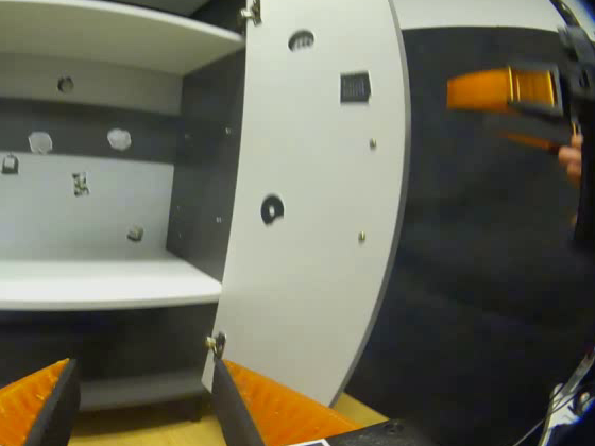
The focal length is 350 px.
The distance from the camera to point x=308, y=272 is 370 millimeters.
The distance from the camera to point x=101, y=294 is 367 millimeters.
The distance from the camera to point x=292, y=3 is 383 millimeters.
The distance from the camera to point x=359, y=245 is 333 millimeters.
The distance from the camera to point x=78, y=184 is 539 millimeters.
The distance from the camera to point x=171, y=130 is 647 millimeters.
